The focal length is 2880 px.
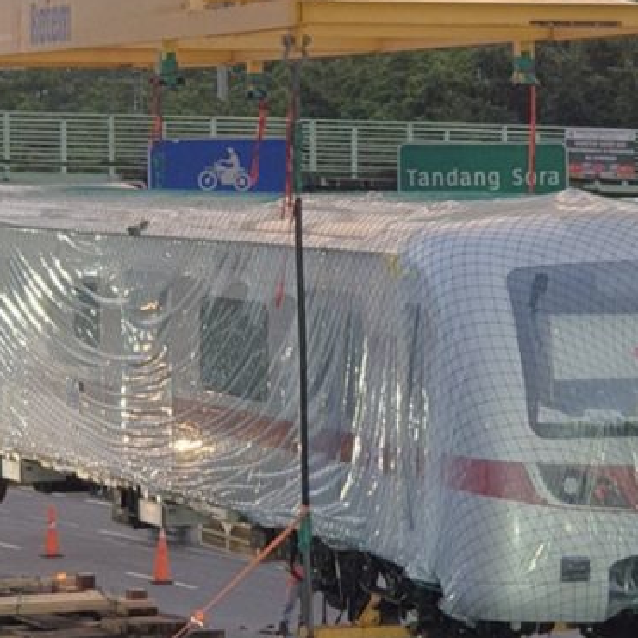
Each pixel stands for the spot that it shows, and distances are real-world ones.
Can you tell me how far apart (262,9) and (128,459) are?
5932 mm

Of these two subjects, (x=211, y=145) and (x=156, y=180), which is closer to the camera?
(x=156, y=180)

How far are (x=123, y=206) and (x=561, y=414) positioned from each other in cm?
821

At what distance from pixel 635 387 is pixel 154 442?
6.28 metres

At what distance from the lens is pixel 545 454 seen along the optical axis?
19.5 metres

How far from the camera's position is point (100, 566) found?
4611 centimetres

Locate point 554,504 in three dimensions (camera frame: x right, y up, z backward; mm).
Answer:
(1591, -1252, -19428)

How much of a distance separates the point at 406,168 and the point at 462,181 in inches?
50.0

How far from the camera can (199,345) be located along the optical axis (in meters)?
24.0

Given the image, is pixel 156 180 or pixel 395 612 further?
pixel 156 180

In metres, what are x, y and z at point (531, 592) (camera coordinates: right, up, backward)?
(1.44, -1.84, -19.38)

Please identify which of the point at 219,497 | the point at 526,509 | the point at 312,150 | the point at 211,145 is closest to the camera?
the point at 526,509

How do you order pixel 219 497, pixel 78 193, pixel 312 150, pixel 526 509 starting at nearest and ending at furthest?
pixel 526 509
pixel 219 497
pixel 78 193
pixel 312 150

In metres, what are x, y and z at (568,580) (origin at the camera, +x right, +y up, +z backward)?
(1.69, -1.77, -19.44)

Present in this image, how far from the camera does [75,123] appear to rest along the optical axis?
74908 mm

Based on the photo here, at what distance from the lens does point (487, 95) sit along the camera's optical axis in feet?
247

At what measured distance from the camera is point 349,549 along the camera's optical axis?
2130 cm

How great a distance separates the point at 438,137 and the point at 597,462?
50.6m

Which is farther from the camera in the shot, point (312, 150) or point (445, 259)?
point (312, 150)

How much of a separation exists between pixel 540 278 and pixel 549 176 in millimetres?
36347

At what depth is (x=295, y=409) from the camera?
22.1 meters

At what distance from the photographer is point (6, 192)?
30.4 m

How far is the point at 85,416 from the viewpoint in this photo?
86.6 ft
